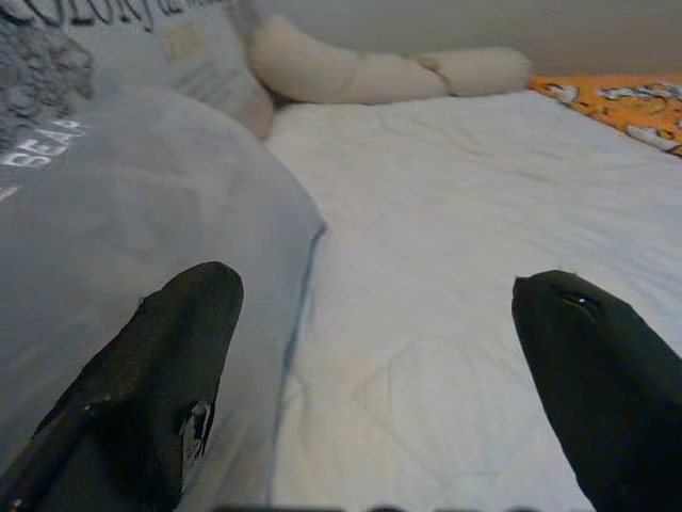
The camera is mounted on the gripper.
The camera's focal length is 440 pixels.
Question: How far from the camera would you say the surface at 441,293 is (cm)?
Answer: 44.5cm.

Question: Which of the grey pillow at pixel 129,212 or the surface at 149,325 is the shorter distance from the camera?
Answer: The surface at 149,325.

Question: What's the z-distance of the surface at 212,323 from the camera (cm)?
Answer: 8.4cm.

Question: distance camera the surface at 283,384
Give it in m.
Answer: 0.351m.

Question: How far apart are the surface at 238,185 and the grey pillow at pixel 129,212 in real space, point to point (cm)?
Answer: 11.2cm.

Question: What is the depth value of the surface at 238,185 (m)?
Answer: 0.343m.

